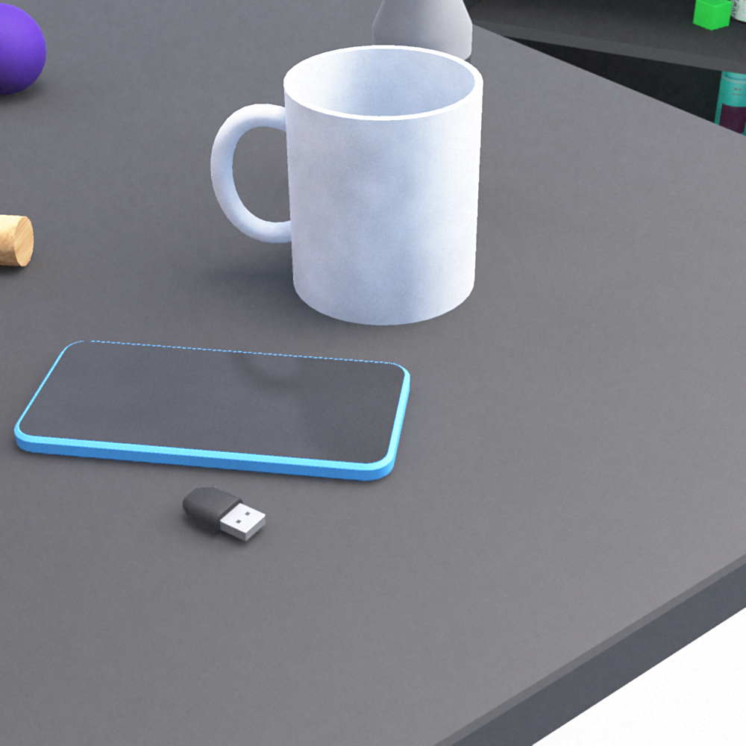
How far is the USB stick at (x=222, y=512) from where the picture was taken? Tell me briefly. Roughly 18.5 inches.
Which one is more in the foreground, the phone at (x=219, y=410) or the spot at (x=437, y=99)? Tell me briefly. Looks like the phone at (x=219, y=410).
I'm trying to tell which is farther from the camera, the mug at (x=371, y=181) or the spot at (x=527, y=71). Tell me briefly. the spot at (x=527, y=71)
For this photo, is the spot at (x=662, y=256) or the spot at (x=378, y=415) closer to the camera? Tell me briefly. The spot at (x=378, y=415), I think.
Estimate how far from the lens the spot at (x=312, y=254) is. Answer in a sentence. That's 23.2 inches.
Which of these two is further from the camera: the spot at (x=325, y=118), the spot at (x=226, y=9)? Answer in a sentence. The spot at (x=226, y=9) is deeper.
Not the pixel distance, the real one: how far is the USB stick at (x=222, y=512) from the phone at (x=219, y=410)? Tell me briefly. About 2.6 inches.
